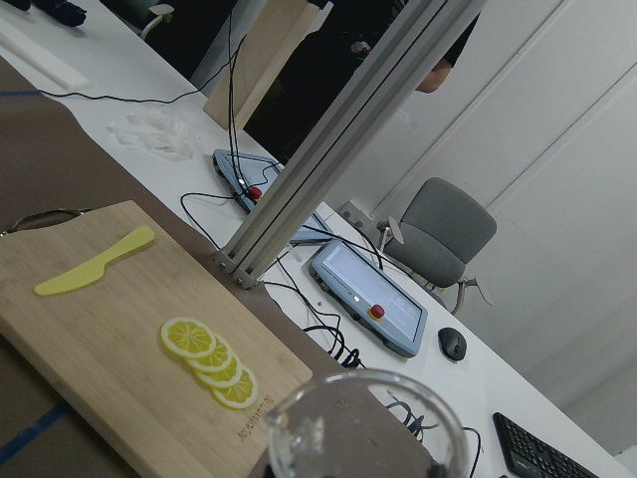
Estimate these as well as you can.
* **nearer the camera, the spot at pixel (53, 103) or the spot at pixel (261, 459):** The spot at pixel (261, 459).
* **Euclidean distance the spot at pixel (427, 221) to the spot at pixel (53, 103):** 167.2 cm.
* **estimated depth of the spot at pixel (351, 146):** 52.9 cm.
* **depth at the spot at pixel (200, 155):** 107.3 cm.
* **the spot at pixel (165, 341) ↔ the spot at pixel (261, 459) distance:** 15.3 cm.
